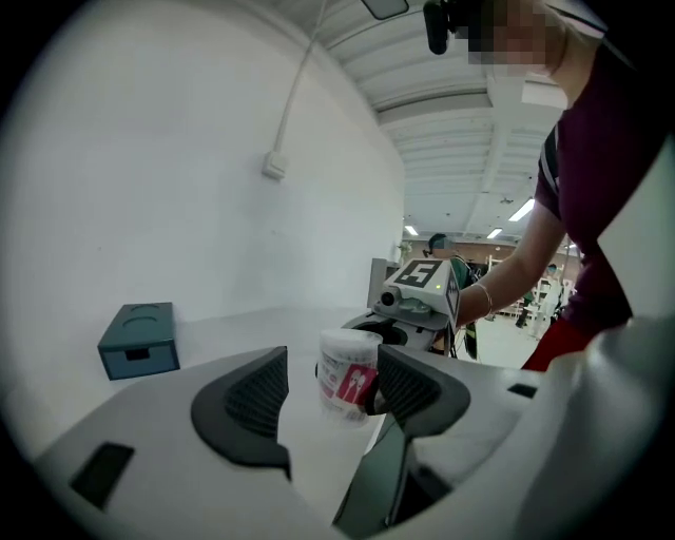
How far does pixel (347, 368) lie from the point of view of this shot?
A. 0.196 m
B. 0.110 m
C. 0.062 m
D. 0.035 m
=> B
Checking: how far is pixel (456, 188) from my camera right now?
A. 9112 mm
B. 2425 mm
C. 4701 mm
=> B
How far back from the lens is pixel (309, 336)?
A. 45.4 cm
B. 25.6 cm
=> A
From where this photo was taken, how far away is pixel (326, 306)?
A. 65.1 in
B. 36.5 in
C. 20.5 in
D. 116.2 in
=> B
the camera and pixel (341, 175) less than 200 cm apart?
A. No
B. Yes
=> B
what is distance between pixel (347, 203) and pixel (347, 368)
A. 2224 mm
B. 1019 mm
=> B
